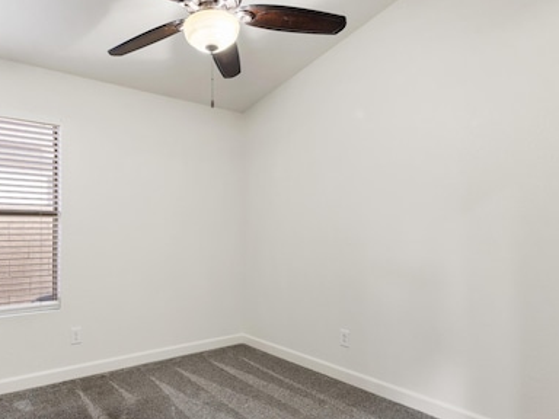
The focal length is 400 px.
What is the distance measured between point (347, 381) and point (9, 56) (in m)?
3.47

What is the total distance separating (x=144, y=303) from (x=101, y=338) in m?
0.46

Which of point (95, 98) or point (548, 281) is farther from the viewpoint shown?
point (95, 98)

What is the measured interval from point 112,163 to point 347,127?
192cm

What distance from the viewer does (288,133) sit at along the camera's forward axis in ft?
12.4

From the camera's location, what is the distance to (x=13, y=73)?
267cm

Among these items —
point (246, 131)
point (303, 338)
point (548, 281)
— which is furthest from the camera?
point (246, 131)

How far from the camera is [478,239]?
8.64ft

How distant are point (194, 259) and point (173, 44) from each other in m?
1.88

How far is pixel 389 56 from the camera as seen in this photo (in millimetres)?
3090

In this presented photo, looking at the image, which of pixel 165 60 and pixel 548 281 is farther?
pixel 165 60

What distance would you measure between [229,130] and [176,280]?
5.28 feet

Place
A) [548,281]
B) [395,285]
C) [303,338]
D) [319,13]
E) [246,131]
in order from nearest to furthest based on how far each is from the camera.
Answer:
1. [319,13]
2. [548,281]
3. [395,285]
4. [303,338]
5. [246,131]

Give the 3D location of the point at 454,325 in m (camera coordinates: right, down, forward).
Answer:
(1.05, 0.72, 2.68)

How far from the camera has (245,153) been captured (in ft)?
13.8

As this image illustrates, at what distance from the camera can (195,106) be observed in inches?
151

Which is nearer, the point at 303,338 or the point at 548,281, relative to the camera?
the point at 548,281

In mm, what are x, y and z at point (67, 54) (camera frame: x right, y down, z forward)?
(-1528, -1116, 2723)

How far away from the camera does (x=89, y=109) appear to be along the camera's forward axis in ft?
10.1

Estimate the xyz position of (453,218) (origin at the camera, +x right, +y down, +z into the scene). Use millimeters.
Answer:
(1049, 67, 2738)

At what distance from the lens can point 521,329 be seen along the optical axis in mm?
2454

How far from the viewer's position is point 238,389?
2.92 m

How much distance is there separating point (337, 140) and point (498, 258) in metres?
1.42
